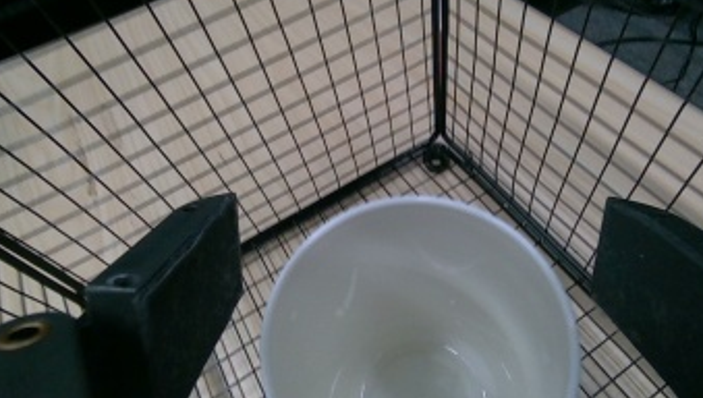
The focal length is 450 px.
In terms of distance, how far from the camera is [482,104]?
280 millimetres

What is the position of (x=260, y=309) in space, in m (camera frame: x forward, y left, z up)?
(0.230, 0.045, -0.055)

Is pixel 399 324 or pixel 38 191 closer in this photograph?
pixel 399 324

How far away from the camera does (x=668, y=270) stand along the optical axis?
64 millimetres

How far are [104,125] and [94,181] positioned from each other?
0.171 ft

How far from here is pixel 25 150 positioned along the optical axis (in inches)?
12.94

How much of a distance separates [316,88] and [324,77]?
0.039 ft

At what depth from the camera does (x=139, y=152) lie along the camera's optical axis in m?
0.306

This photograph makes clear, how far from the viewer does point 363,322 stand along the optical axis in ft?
0.501

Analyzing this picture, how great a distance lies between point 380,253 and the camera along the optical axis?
13.5 cm

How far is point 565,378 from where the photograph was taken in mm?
97

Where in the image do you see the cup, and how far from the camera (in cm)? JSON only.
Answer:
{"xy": [422, 318], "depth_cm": 16.3}

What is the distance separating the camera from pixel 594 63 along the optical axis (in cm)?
28.4

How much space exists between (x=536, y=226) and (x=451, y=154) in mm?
62

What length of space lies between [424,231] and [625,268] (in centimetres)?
5.9

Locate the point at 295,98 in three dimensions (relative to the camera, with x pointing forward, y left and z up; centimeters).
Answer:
(31.3, 3.8, 7.0)

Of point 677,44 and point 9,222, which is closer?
point 9,222

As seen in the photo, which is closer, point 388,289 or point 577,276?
point 388,289
